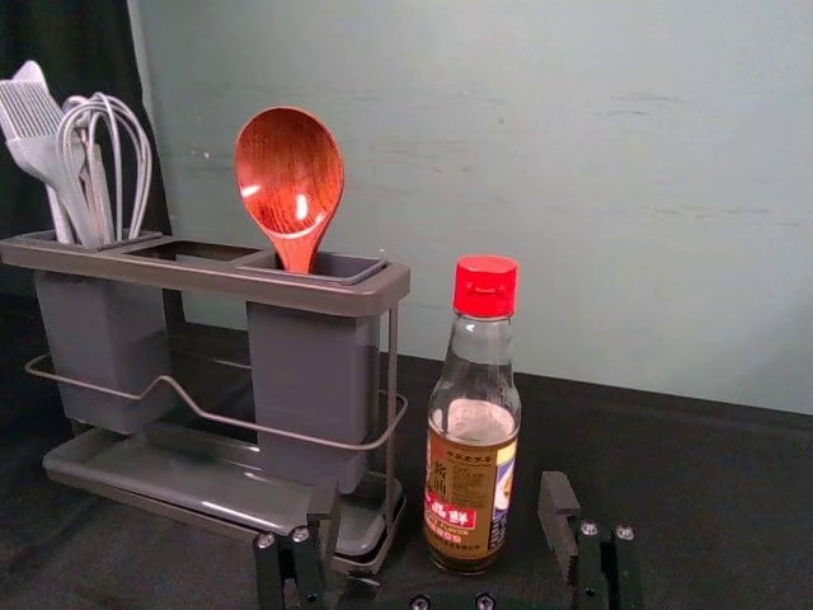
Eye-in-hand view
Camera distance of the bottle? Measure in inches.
9.4 in
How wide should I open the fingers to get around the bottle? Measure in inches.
1.8 in
